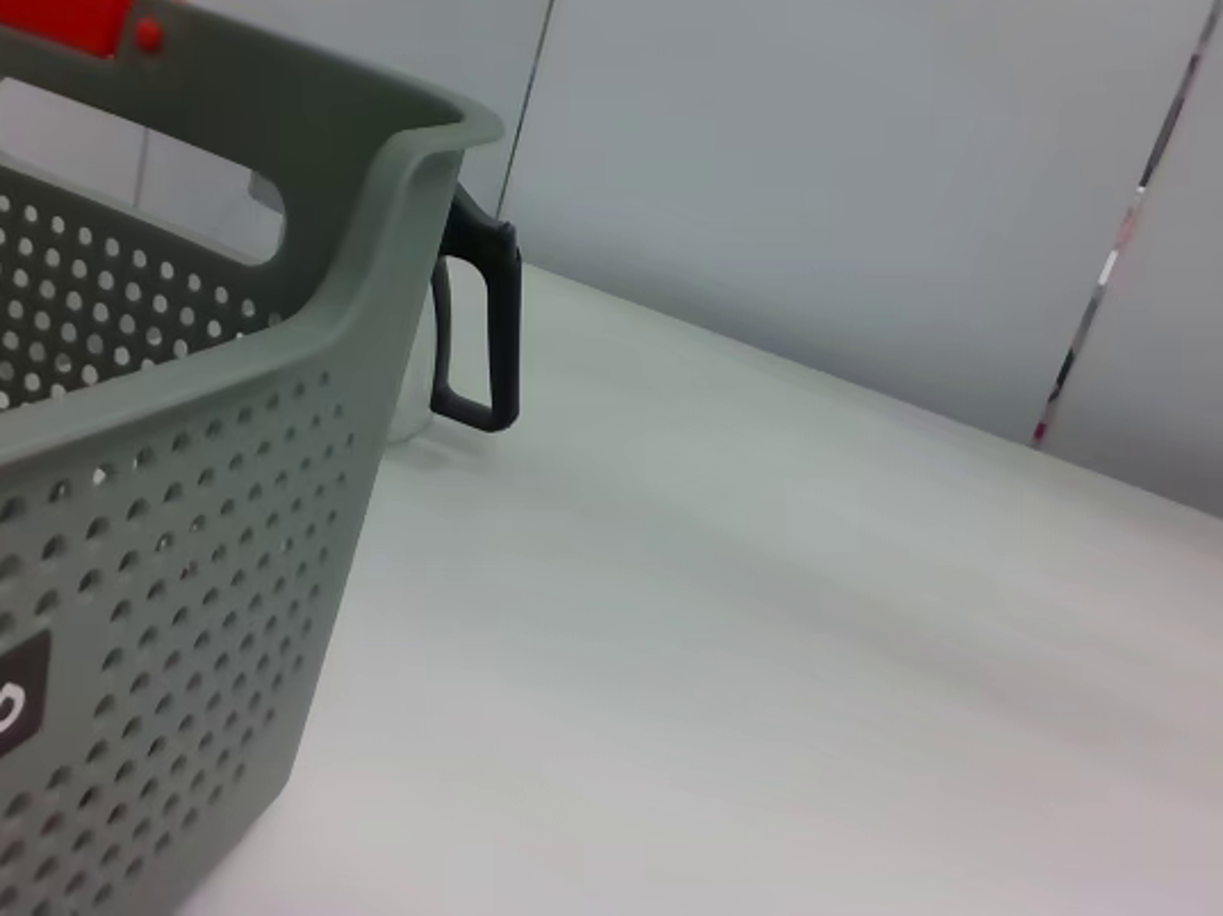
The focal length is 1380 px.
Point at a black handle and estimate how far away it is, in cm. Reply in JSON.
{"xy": [477, 238], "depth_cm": 58.4}
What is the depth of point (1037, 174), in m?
0.87
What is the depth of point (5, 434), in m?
0.20
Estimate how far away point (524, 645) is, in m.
0.49
